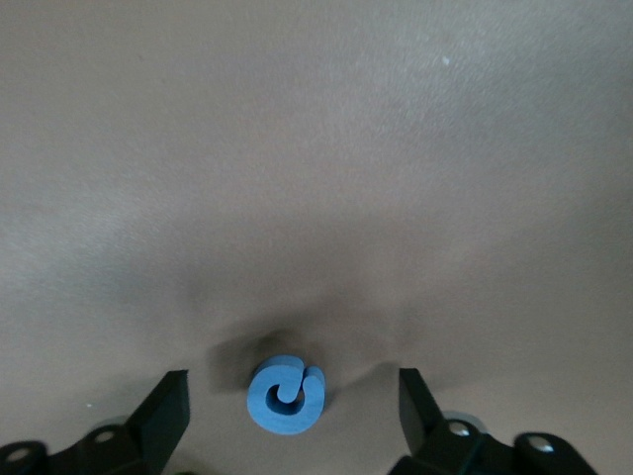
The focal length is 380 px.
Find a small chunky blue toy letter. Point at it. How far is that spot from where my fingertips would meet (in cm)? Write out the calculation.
Where the fingertips would meet: pixel (293, 378), depth ≈ 16.4 cm
Small chunky blue toy letter: pixel (278, 408), depth ≈ 15.6 cm
Ahead = object depth - fingertip depth = 15.6 - 16.4 = -0.8 cm
Right of the fingertips ≈ -0.6 cm
Down from the fingertips ≈ 1.0 cm
Total distance = √(ahead² + right² + down²) = √((-0.8)² + (-0.6)² + 1.0²) = 1.4 cm
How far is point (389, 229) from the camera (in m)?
0.151
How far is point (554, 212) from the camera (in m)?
0.148
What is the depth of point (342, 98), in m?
0.143
